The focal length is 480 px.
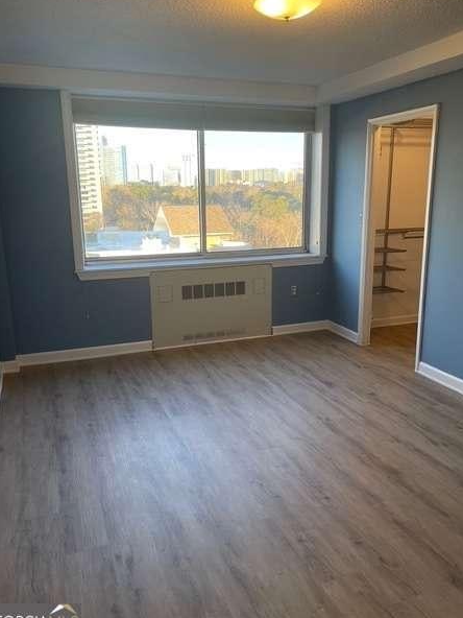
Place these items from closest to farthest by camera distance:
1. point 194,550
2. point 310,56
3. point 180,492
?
point 194,550
point 180,492
point 310,56

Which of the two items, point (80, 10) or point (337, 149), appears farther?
point (337, 149)

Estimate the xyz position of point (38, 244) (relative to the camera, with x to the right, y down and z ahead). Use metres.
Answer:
(-1.68, -0.56, 4.15)

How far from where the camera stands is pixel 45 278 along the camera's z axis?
4.23 metres

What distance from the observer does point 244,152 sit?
191 inches

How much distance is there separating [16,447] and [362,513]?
2056 millimetres

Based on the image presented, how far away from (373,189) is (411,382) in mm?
1815

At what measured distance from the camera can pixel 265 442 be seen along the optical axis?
2978 millimetres

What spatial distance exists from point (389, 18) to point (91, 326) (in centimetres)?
335

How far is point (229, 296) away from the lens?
4.90 meters

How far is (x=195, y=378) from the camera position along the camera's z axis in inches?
158

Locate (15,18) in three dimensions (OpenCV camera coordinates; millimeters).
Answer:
(-1203, -1615, 2645)

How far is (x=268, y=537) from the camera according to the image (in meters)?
2.16

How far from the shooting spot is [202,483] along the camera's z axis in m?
2.56

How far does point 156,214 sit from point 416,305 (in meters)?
3.14

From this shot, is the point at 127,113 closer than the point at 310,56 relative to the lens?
No

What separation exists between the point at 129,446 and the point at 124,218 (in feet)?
7.79

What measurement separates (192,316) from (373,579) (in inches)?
126

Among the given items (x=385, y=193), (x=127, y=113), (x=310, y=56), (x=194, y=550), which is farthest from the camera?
(x=385, y=193)

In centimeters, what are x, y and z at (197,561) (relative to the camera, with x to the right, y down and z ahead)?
(-14, 106, 203)

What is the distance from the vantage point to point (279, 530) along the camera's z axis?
2203 mm

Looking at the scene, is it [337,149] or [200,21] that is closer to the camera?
[200,21]

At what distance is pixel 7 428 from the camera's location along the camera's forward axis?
10.5 feet
